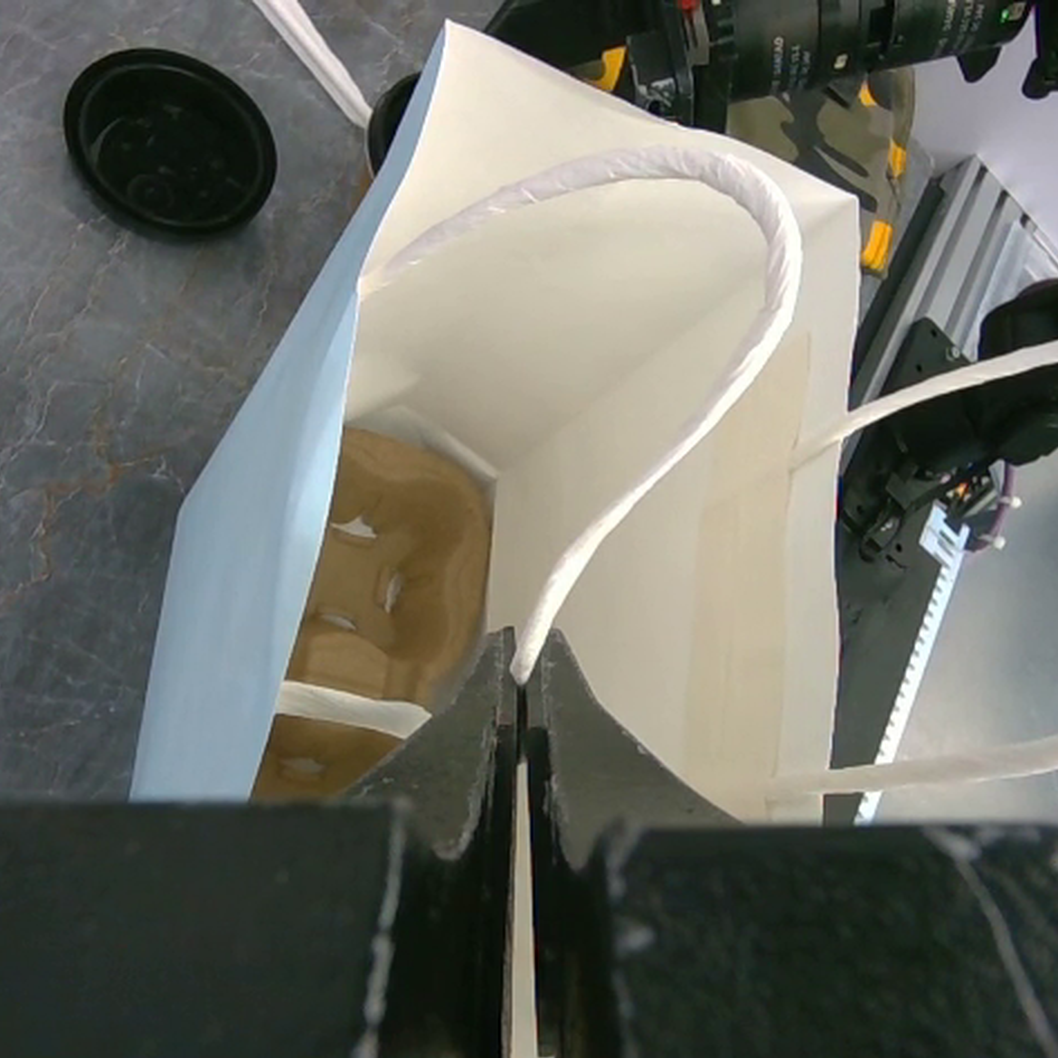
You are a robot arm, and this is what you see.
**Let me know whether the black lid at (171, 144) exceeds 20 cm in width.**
no

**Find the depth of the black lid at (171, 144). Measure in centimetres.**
roughly 40.9 cm

